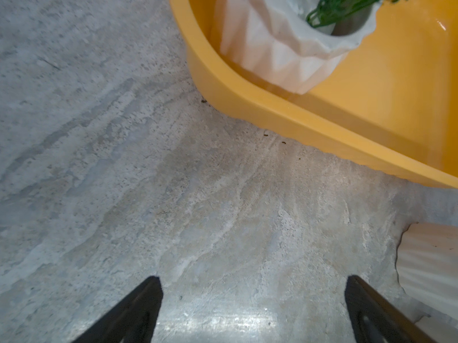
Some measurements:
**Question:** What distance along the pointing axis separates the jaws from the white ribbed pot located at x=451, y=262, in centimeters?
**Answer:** Approx. 7.2 cm.

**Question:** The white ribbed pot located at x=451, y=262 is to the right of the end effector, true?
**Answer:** Yes

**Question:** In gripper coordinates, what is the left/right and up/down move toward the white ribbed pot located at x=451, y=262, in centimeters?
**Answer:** Right by 19.8 cm, then down by 7.2 cm.

